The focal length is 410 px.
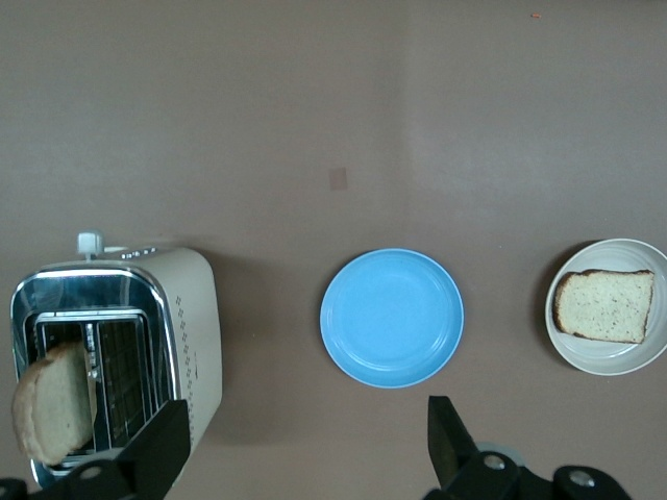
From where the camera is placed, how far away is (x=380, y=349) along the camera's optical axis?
0.576 meters

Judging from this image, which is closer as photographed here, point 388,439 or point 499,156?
point 499,156

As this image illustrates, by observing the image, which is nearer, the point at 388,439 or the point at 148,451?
the point at 148,451

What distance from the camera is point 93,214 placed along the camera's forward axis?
547 mm

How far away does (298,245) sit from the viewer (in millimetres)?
562

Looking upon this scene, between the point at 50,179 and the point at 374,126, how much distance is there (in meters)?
0.444

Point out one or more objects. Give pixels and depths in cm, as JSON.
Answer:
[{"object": "toaster", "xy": [193, 344], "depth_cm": 44.8}]

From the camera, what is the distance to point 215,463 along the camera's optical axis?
1.960 ft

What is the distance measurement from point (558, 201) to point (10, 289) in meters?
0.774

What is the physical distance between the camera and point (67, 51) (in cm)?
52.1

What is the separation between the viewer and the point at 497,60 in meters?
0.540

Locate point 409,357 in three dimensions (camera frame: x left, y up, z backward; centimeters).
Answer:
(-10.3, -14.8, -57.7)

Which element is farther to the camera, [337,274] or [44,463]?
[337,274]

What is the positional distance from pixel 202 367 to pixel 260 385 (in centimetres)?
13.5

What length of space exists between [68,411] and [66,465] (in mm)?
61

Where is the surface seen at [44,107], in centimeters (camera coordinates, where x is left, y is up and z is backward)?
(38.6, 19.4, -52.8)

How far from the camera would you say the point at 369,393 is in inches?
23.27

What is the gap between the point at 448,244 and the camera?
22.36 inches
